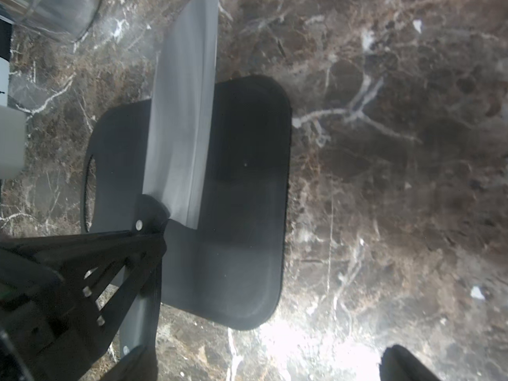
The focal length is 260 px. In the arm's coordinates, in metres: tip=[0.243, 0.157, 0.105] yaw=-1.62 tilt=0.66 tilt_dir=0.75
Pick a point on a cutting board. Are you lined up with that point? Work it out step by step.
Cutting board: at (242, 210)
Going straight down, the gripper lands at: (337, 280)
Gap right in the picture ≈ -0.077 m
Gap up in the picture ≈ 0.044 m
Picture right, in the arm's axes = (cos(yaw), sin(yaw)) = (cos(-1.62), sin(-1.62)) = (-0.049, -0.999)
Picture up, in the arm's axes = (-sin(yaw), cos(yaw)) = (0.999, -0.049)
Move = gap right × picture right + gap up × picture up = -0.077 × (-0.049, -0.999) + 0.044 × (0.999, -0.049) = (0.048, 0.075) m
Target = tip + move = (0.243, 0.157) + (0.048, 0.075) = (0.291, 0.232) m
Distance to move = √(0.048² + 0.075²) = 0.089 m
Lined up (within 0.02 m)? 0.089 ≥ 0.02, so no
